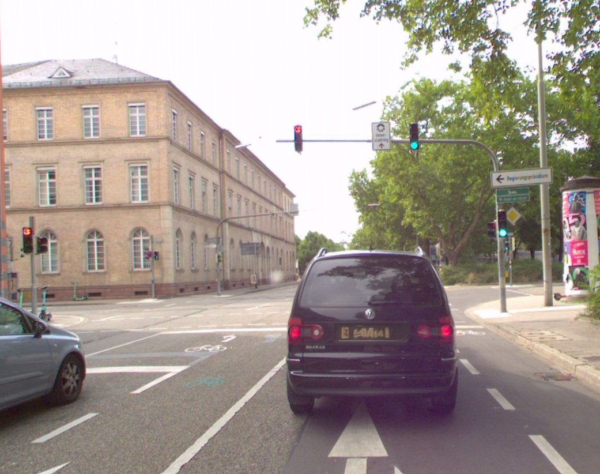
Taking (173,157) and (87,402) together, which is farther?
(173,157)

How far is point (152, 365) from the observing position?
9410mm

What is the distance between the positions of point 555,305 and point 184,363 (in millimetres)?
12636

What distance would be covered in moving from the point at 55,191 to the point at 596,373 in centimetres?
3676

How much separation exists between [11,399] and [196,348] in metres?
5.49

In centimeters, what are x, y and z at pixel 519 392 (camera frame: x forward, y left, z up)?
(646, -269, -187)

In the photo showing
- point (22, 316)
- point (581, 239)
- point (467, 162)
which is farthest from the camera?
point (467, 162)

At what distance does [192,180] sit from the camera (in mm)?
42556

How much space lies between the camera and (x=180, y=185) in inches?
1558

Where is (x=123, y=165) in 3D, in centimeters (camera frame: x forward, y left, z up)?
(3753, 1090, 438)

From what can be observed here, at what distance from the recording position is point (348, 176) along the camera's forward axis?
62.2 m

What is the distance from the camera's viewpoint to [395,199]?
5588 centimetres

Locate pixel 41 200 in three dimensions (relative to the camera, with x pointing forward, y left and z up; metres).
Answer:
(38.67, 16.33, 2.23)

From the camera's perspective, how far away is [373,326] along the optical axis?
17.0 feet

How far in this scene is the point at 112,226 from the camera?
37410 mm

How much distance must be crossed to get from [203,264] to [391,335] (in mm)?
39025

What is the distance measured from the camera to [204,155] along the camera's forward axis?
1796 inches

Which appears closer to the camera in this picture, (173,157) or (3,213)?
(3,213)

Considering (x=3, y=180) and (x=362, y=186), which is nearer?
(x=3, y=180)

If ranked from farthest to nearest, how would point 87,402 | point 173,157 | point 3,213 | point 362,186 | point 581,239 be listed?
point 362,186 → point 173,157 → point 3,213 → point 581,239 → point 87,402

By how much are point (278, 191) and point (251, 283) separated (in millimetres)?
21015

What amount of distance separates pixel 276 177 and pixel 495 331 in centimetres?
6157

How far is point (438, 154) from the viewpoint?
3820cm
